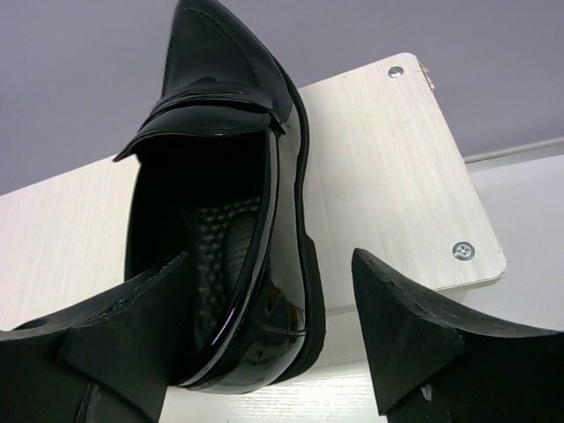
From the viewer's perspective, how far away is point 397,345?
0.303 ft

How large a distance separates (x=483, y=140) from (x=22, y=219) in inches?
25.16

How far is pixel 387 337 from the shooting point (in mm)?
102

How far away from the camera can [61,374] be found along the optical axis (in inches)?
2.46

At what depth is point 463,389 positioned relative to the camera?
0.06 meters

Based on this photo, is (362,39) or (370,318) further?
(362,39)

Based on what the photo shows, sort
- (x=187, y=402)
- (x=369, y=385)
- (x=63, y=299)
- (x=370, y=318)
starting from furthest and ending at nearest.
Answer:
(x=187, y=402)
(x=369, y=385)
(x=63, y=299)
(x=370, y=318)

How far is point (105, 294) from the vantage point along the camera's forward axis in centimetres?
9.6

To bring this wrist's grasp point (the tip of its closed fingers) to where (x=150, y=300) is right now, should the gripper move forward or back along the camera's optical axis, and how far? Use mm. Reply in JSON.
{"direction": "back", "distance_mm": 46}

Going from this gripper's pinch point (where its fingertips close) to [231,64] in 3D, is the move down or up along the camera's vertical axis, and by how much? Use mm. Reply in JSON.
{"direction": "up", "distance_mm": 110}

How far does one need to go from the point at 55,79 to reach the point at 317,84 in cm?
34.8

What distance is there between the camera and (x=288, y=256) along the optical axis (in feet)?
0.55

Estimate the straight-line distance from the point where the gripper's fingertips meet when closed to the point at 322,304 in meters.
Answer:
0.06

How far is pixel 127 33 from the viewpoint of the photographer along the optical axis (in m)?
0.38

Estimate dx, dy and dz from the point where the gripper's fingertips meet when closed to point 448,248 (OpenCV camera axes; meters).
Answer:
(0.101, 0.001, 0.053)

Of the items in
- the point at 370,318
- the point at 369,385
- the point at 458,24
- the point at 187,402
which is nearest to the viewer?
the point at 370,318

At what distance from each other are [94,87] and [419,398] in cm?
50.2

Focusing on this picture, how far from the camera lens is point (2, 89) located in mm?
446

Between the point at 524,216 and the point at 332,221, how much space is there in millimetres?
432

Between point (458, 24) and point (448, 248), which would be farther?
point (458, 24)

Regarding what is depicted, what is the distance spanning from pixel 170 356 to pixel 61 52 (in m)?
0.42

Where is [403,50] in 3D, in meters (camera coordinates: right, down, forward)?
(0.140, -0.192, 0.406)

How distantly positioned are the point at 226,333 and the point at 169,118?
105 mm

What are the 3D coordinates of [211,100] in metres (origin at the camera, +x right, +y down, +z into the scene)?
(-0.037, -0.059, 0.181)

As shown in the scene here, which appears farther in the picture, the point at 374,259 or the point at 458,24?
the point at 458,24

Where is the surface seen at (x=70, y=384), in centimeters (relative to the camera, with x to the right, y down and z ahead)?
(-4.0, 3.2, 6.5)

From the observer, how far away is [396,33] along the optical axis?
383 millimetres
